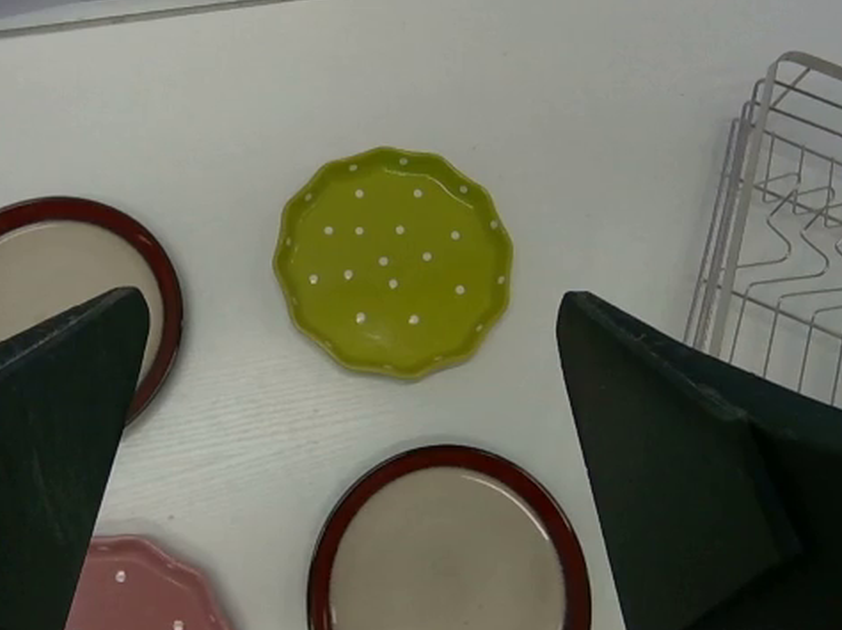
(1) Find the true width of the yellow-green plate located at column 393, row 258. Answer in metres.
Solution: 0.193
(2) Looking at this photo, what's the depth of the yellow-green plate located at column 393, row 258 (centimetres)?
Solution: 58.0
